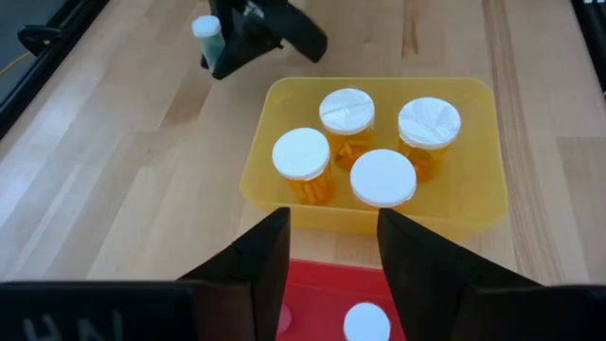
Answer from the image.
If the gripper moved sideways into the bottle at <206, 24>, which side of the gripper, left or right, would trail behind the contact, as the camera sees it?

right

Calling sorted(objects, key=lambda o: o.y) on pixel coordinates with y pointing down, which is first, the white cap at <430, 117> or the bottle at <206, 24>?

the bottle

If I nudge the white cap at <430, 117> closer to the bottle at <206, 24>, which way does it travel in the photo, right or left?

left

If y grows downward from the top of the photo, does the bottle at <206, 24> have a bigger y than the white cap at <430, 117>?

no

